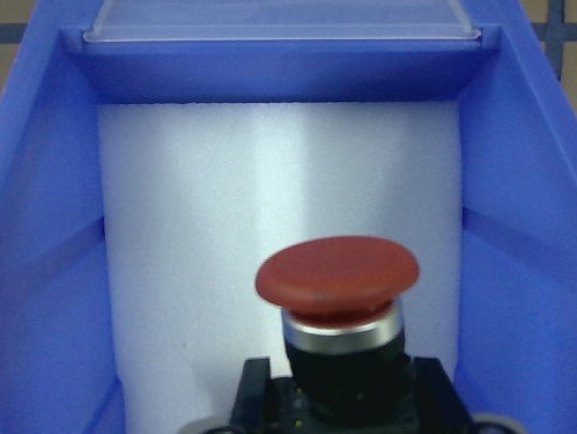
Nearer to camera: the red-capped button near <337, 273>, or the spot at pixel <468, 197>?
The red-capped button near <337, 273>
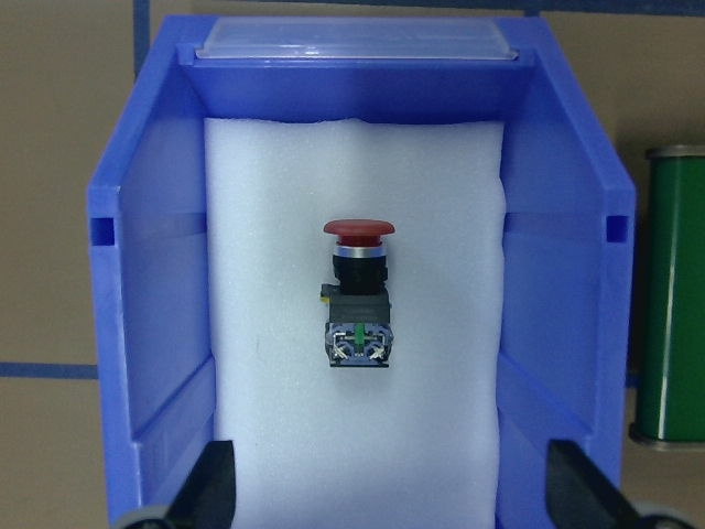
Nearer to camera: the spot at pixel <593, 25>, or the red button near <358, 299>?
The red button near <358, 299>
